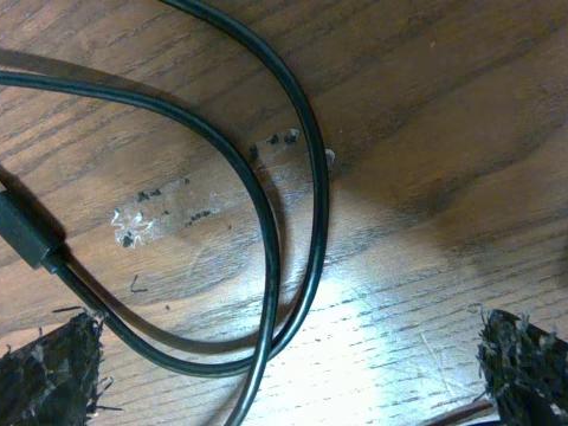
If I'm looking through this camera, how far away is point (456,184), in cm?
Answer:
10.9 centimetres
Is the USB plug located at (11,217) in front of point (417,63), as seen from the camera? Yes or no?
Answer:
no
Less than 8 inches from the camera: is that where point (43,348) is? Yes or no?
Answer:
yes
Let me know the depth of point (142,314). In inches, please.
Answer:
5.5 inches
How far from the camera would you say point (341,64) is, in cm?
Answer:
10.7 centimetres
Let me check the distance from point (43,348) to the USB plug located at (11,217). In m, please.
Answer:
0.077 metres
